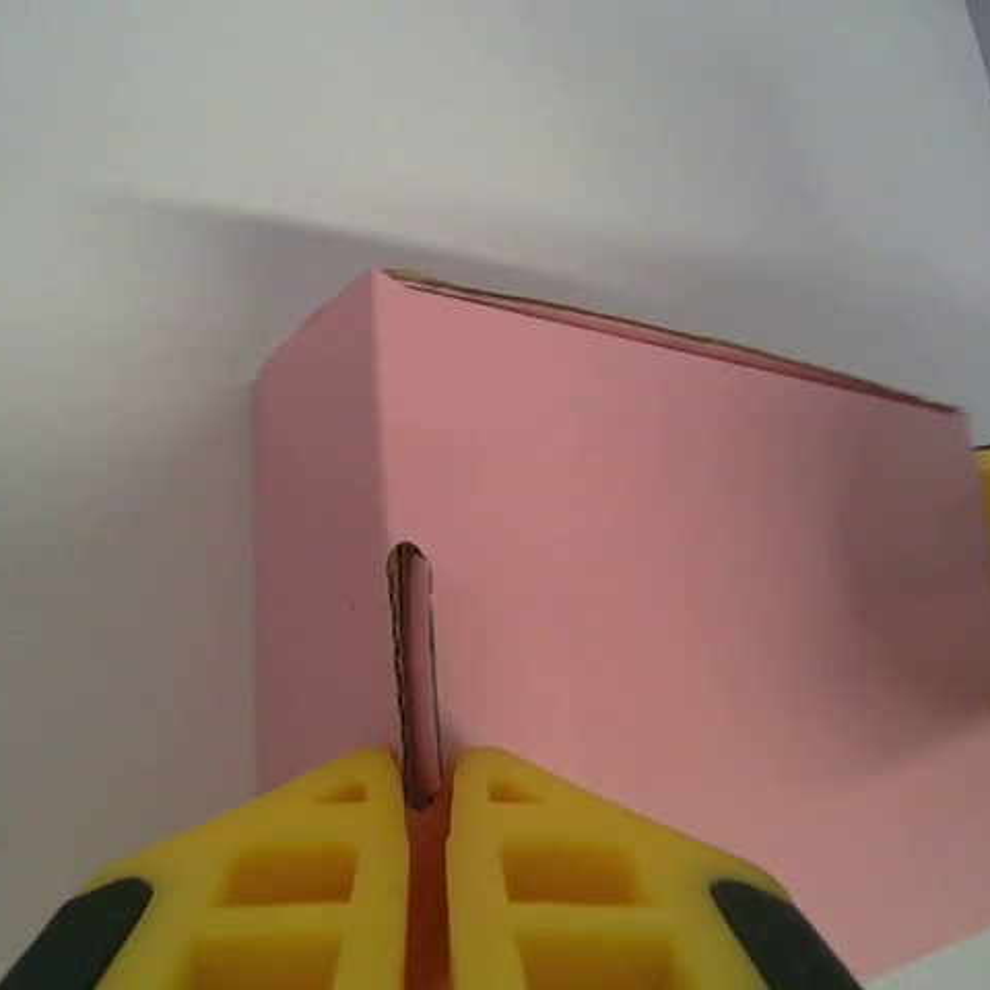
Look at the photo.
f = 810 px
- finger alignment to the paper box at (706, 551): Right by 4.0 cm, up by 1.0 cm
- the paper box approach depth from the jaw tips: 3.9 cm
